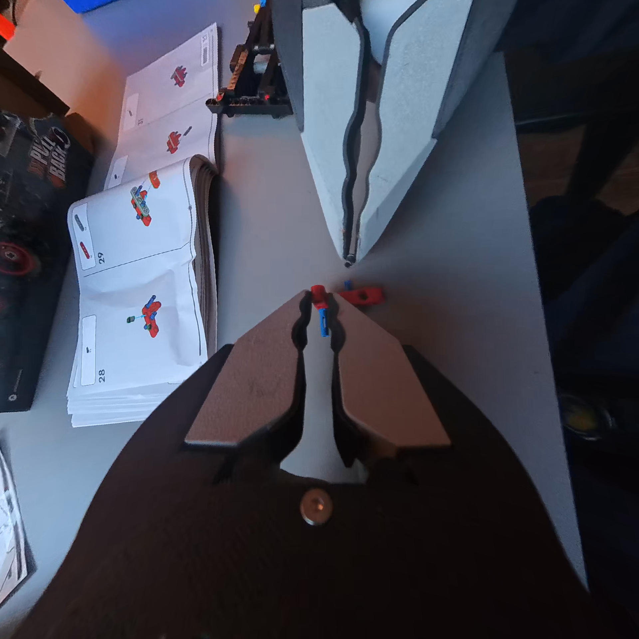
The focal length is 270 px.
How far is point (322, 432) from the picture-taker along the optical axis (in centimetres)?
14.8

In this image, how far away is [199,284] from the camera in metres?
0.185

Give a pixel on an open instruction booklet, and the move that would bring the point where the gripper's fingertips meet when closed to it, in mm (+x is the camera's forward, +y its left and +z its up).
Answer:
[138,277], offset (54, 139, 18)

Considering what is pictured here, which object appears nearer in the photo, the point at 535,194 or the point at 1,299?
the point at 1,299

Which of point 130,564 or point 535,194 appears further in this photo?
point 535,194

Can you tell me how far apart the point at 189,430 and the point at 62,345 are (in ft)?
0.819

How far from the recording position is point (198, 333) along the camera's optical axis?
18.0cm

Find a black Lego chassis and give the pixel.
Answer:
(256,86)

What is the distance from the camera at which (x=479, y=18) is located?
0.302 feet

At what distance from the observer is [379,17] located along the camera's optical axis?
114mm

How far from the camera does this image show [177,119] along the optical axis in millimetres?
262

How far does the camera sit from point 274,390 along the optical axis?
78 millimetres

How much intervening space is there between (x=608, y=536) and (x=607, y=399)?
76mm

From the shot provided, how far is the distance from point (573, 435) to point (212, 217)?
292mm

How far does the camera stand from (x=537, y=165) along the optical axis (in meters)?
0.881

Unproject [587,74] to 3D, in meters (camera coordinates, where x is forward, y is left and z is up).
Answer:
(0.218, -0.218, 0.199)

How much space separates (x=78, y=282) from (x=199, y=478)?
0.925ft

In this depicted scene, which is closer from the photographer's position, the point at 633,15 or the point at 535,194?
the point at 633,15

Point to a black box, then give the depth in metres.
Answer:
(31,242), 0.232 metres

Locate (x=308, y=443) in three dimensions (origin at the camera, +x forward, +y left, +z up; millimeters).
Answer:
(149, 6, -69)
